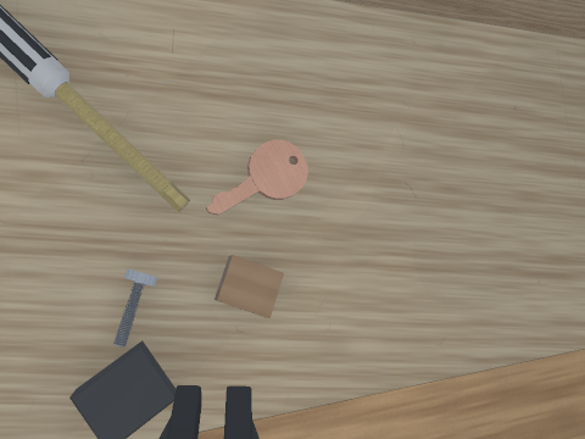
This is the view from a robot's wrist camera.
**Question:** With depth held fixed, what translation aligns the gripper with the bolt at [132, 304] in centimeters? Tell me briefly.
**Answer:** 3.3cm left and 1.1cm up, roughly.

**Question:** How much further along its pointing direction must the tool tip go to reach the level of the bolt at [132, 304] in centimeters? Tell me briefly.
**Answer:** Something like 3.2cm.

**Question:** Which of the two, the block at [124, 394] or the screwdriver at [54, 83], is closer to the fingers of the gripper? Tell me briefly.
**Answer:** the block

**Question:** How far are the fingers' ends from the block at [249, 287] in centimeters? Tell me briefly.
**Answer:** Something like 4.5cm.

**Question:** hand lined up w/ the key at [267, 176] to within 2.4cm? Yes or no?
**Answer:** no

**Question:** In the gripper's own coordinates, how far up or down is point [277, 128] from its approach axis in centimeters? Tell me briefly.
**Answer:** Estimate: 6.4cm up.

**Question:** Shift needed to aim at point [306, 155], excluding any forward motion in centimeters? Tell me briefly.
**Answer:** 3.6cm right and 5.4cm up to line up with point [306, 155].

**Question:** Side of point [277, 128] with respect to the end effector: left or right? Tell me briefly.
**Answer:** From what I can see, right.

